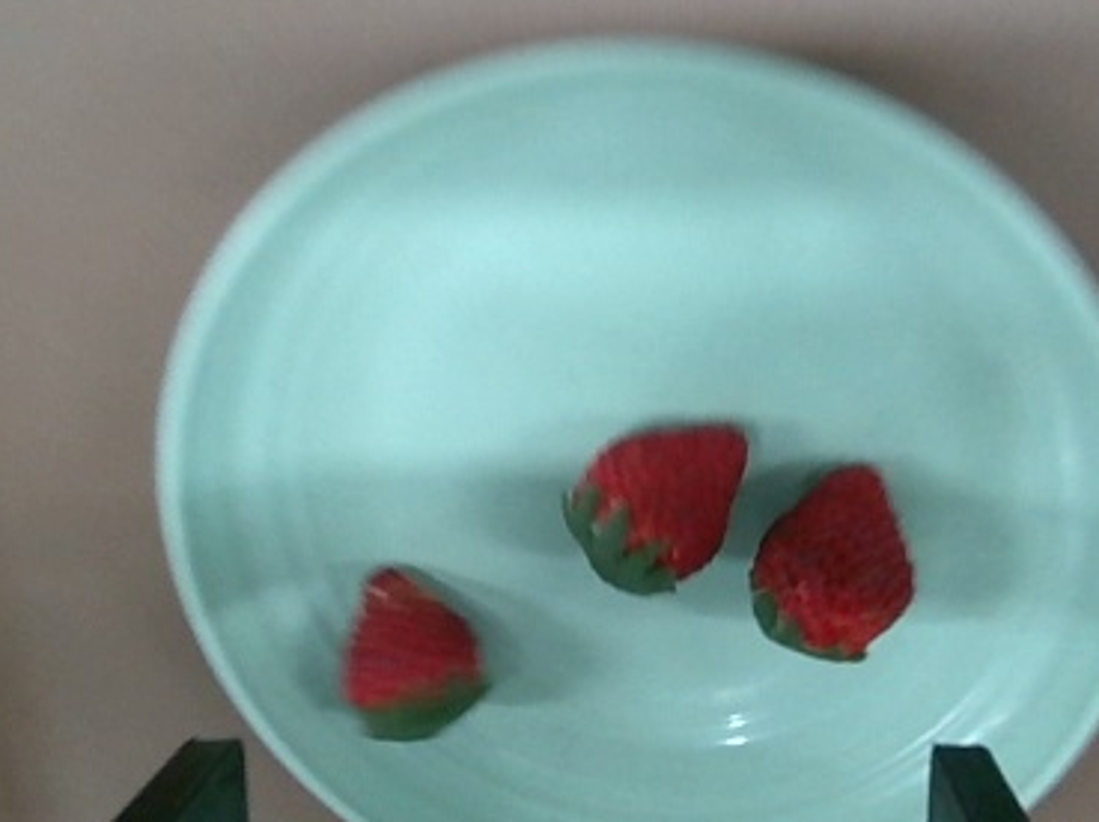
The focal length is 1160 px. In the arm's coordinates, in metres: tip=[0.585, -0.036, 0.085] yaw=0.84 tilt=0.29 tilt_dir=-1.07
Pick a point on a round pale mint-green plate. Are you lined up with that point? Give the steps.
Round pale mint-green plate: pixel (597, 198)
Going straight down, the gripper lands at: (644, 529)
Error right in the image ~ -0.009 m
Error up in the image ~ 0.061 m
Image right, in the arm's axes = (cos(yaw), sin(yaw)) = (cos(0.84), sin(0.84)) = (0.667, 0.745)
Image up, in the arm's axes = (-sin(yaw), cos(yaw)) = (-0.745, 0.667)
Move = error right * image right + error up * image up = -0.009 * (0.667, 0.745) + 0.061 * (-0.745, 0.667) = (-0.051, 0.034) m
Goal = tip + move = (0.585, -0.036) + (-0.051, 0.034) = (0.534, -0.002) m
Length of the move = sqrt((-0.051)**2 + 0.034**2) = 0.061 m
Lined up (within 0.02 m)? 0.061 >= 0.02, so no
